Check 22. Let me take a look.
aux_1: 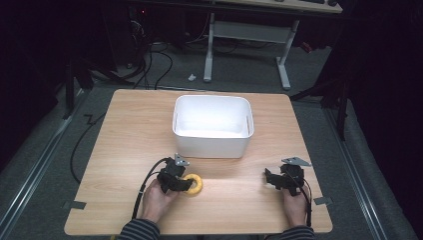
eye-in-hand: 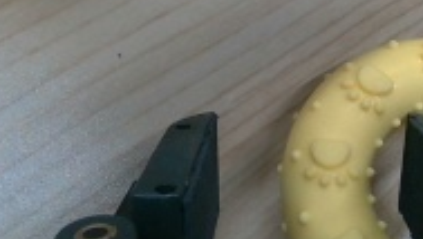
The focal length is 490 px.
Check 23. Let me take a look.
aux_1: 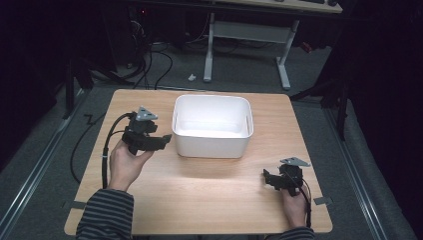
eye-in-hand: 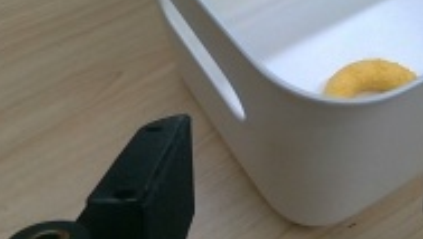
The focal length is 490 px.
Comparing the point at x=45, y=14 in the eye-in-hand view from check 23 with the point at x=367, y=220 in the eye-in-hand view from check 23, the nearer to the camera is the point at x=367, y=220 in the eye-in-hand view from check 23.
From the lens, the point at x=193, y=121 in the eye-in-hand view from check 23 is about 32.1 centimeters away.
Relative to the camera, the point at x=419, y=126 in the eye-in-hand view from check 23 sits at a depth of 19.0 centimeters.
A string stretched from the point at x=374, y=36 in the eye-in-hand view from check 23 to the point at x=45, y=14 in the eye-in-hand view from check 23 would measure 24.5 centimeters.
